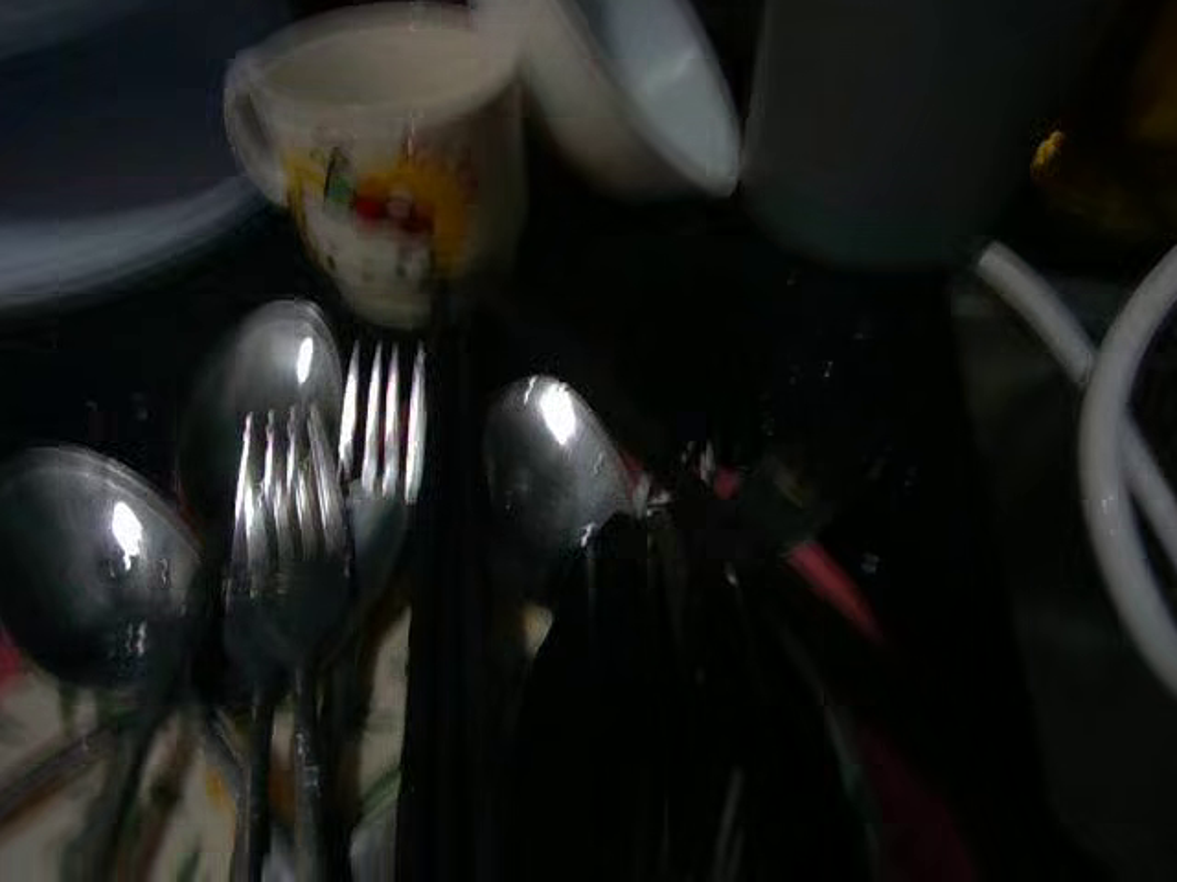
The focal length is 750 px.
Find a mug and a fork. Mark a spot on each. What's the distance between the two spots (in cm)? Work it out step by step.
Mug: at (387, 192), depth ≈ 23.5 cm
Fork: at (287, 596), depth ≈ 17.1 cm
Offset across the image ≈ 11.4 cm
Depth offset = 23.5 − 17.1 = 6.4 cm
Distance = √(offset across the image² + depth offset²) = √(11.4² + 6.4²) = 13.1 cm
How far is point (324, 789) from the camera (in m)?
0.149
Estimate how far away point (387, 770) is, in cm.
15.4
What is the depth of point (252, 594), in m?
0.172
